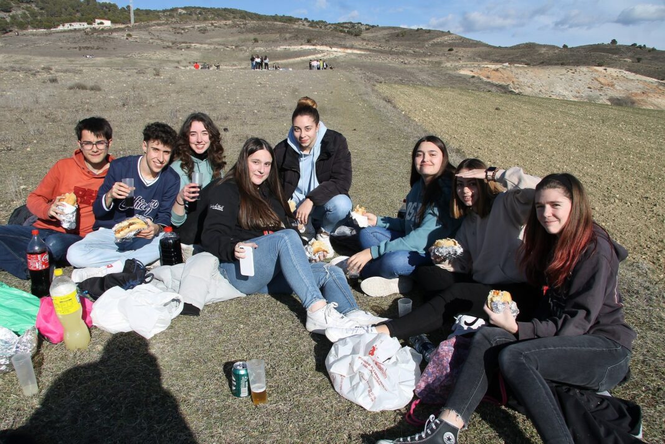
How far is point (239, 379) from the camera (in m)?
2.953
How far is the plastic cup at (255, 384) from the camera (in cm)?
293.9
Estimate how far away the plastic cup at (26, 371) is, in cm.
290.4
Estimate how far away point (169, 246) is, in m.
4.488
